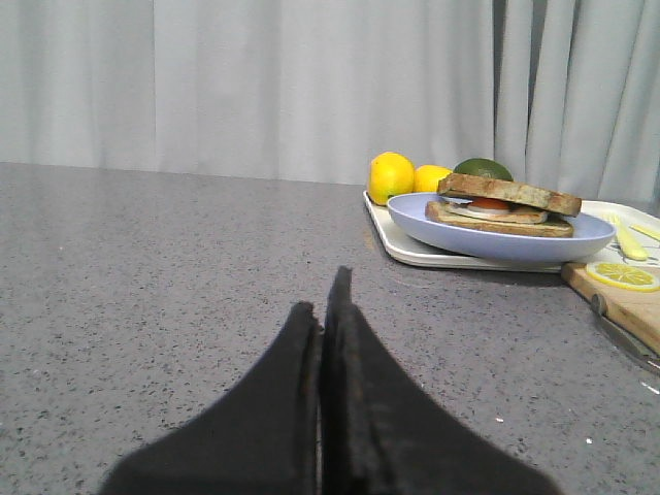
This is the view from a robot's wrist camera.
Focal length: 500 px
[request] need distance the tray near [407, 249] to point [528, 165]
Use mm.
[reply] Just about 397 millimetres.
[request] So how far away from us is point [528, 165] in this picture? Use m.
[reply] That's 0.802 metres.
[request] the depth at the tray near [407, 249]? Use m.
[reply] 0.505 metres, roughly.
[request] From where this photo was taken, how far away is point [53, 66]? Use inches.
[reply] Around 28.1 inches.
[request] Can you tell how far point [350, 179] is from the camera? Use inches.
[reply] Somewhere near 31.3 inches.
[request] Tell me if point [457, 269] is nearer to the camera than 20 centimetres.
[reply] nope
